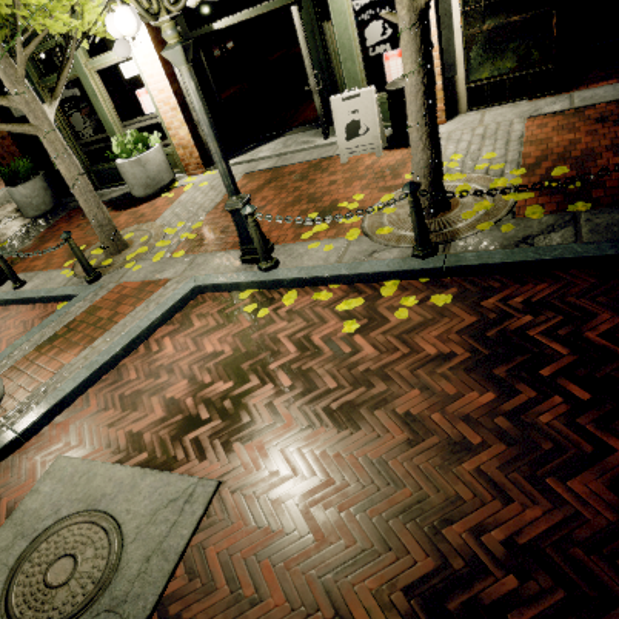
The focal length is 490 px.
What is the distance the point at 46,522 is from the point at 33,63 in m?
10.7

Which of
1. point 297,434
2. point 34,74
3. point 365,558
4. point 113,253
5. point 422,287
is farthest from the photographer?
point 34,74

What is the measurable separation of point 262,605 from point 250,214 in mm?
4392

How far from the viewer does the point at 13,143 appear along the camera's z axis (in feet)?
40.1

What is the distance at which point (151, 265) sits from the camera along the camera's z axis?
784 cm

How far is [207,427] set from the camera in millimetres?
4610

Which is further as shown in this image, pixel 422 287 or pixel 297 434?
pixel 422 287

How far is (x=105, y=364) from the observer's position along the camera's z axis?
5863mm

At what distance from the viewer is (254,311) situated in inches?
240

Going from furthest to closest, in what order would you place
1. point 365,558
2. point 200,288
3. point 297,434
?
point 200,288 > point 297,434 > point 365,558

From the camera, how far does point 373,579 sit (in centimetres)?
301

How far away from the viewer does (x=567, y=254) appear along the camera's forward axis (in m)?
5.01

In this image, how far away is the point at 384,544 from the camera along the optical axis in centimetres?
320

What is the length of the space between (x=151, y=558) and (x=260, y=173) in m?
7.84

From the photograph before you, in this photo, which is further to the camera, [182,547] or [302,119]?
[302,119]

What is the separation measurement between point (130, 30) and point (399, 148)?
16.4 feet

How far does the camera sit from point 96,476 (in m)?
4.44

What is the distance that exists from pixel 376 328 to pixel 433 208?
6.63ft

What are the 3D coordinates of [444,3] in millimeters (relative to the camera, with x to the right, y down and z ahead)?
(2011, -4594, 8340)

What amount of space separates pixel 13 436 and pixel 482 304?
5.17m

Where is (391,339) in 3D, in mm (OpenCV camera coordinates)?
(797, 320, 4931)

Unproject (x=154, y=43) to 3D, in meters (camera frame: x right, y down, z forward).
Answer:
(-2.95, -4.91, 9.75)

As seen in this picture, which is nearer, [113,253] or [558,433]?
[558,433]
